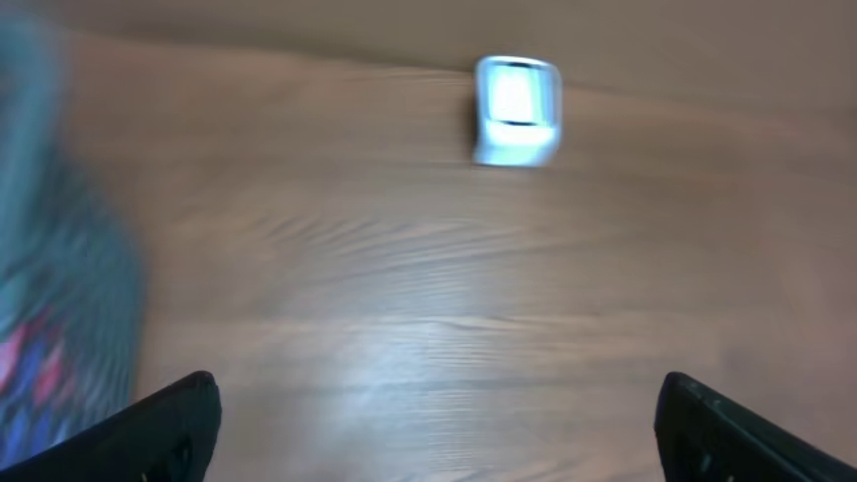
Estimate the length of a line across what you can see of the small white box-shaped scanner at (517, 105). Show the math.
Real size ~ 13.9 cm
Edges: (517, 58), (517, 165)
Size in pixels = 165 - 58 = 107 px
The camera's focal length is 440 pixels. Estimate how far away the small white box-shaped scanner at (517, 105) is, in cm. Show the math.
Depth = focal length * real size / size in pixels = 440 * 13.9 / 107 = 57.2 cm
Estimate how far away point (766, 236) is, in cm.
67.3
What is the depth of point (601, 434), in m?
0.502
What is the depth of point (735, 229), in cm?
66.4
